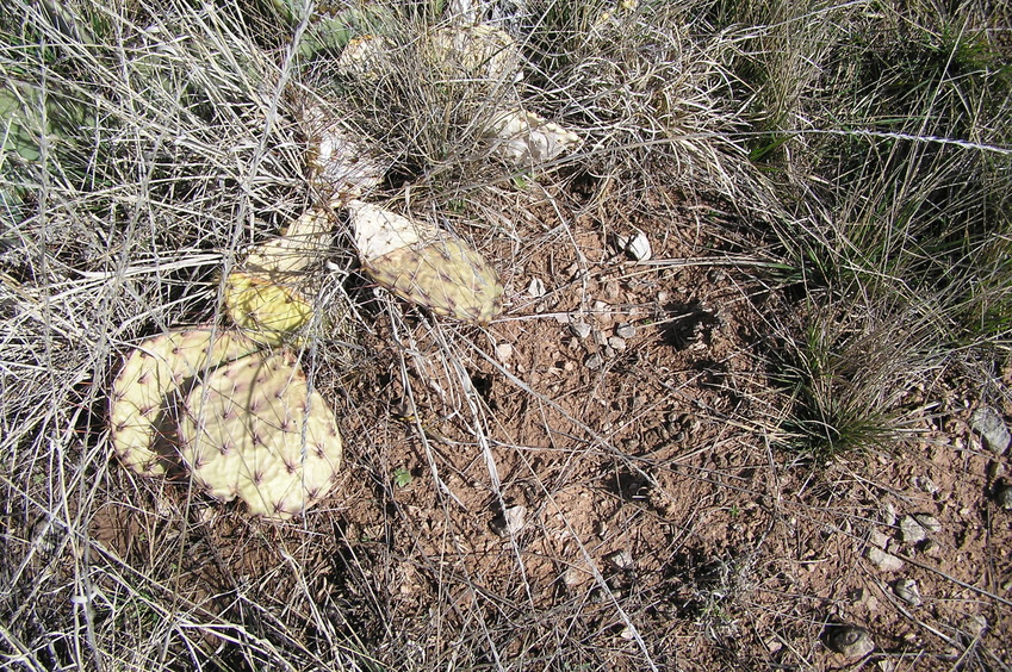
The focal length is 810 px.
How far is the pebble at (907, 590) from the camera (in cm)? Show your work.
Edge pixels: (893, 591), (919, 592)
True size ~ 1.9 cm
Apparent size = sqrt((919 - 893)**2 + (592 - 591)**2) = 26 px
Depth = focal length * true size / apparent size = 810 * 1.9 / 26 = 59.2 cm
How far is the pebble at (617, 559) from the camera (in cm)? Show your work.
Edge pixels: (605, 560), (633, 560)
True size ~ 2.2 cm
Apparent size = 633 - 605 = 28 px
Depth = focal length * true size / apparent size = 810 * 2.2 / 28 = 63.6 cm
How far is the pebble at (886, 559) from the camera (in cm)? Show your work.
Edge pixels: (865, 550), (901, 569)
True size ~ 3.1 cm
Apparent size = sqrt((901 - 865)**2 + (569 - 550)**2) = 41 px
Depth = focal length * true size / apparent size = 810 * 3.1 / 41 = 61.2 cm
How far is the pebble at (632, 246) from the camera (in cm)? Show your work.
Edge pixels: (617, 245), (650, 245)
True size ~ 3.1 cm
Apparent size = 650 - 617 = 33 px
Depth = focal length * true size / apparent size = 810 * 3.1 / 33 = 76.1 cm
